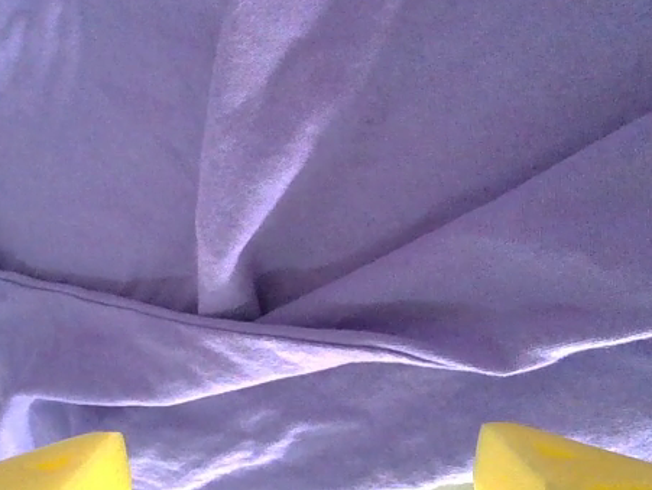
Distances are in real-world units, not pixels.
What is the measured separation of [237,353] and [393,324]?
0.053 metres

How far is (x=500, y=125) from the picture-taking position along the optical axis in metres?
0.140

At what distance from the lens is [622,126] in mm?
129

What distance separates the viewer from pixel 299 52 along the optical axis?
0.153 m

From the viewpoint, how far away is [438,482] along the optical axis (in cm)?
17.1

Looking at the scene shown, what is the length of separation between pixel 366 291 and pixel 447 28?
0.250 feet

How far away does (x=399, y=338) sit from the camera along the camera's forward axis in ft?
0.522

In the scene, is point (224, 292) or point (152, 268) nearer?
point (224, 292)

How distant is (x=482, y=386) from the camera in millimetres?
164

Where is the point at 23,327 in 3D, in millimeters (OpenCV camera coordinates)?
(-140, 38, 253)

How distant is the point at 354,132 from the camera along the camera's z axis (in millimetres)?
157

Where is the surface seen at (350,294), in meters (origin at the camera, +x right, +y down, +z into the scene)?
(0.007, 0.015, 0.172)

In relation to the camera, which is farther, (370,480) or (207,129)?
(370,480)

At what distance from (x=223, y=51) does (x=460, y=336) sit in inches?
4.00

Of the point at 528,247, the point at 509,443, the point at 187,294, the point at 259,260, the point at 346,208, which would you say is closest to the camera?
the point at 509,443

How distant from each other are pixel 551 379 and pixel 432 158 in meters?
0.067

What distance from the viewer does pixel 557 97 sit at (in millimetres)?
132

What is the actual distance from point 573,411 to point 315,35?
0.121 m

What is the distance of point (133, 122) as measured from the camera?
19.3 cm

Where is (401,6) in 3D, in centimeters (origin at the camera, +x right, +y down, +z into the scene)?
(1.9, -5.9, 14.0)

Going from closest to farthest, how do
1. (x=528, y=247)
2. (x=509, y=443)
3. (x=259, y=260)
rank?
(x=509, y=443) < (x=528, y=247) < (x=259, y=260)

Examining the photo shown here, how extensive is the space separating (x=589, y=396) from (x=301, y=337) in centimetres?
7.9

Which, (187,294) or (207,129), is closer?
(207,129)
